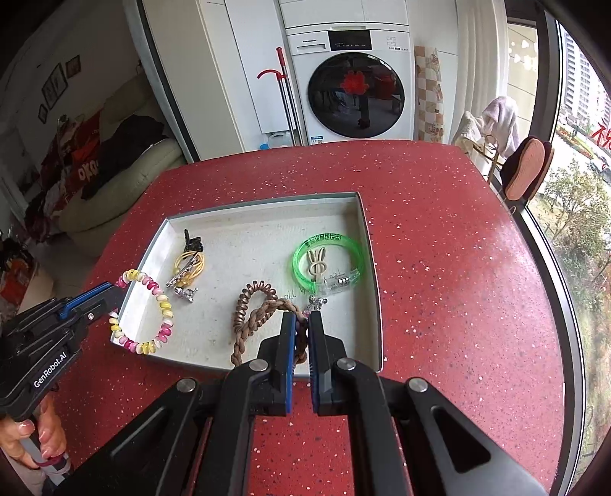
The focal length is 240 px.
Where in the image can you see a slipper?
(523, 172)

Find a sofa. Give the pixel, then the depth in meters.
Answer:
[114,179], 0.875 meters

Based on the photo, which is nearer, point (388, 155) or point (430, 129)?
point (388, 155)

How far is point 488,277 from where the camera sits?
206mm

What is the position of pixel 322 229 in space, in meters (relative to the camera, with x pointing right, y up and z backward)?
(0.030, 0.038, -0.290)

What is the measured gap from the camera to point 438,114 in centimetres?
92.5

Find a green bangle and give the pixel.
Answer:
(328,260)

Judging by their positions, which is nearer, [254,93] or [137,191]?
[137,191]

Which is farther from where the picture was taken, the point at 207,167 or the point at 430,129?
the point at 430,129

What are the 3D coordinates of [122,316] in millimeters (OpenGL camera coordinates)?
(-218, -69, -223)

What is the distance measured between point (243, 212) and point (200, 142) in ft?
3.12

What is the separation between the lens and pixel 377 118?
100.9 centimetres

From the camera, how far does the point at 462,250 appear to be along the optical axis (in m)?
0.23

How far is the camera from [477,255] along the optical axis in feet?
0.74

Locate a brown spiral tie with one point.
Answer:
(254, 296)

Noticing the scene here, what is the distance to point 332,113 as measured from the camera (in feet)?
3.42

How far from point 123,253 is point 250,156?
334mm

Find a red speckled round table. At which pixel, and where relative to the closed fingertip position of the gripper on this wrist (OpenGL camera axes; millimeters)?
(439, 229), offset (179, 77, -132)

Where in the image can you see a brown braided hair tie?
[252,328]

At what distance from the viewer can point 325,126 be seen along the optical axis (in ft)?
3.66

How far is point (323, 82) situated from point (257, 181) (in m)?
0.92

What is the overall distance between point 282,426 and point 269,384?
0.449 feet

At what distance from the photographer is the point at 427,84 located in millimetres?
823
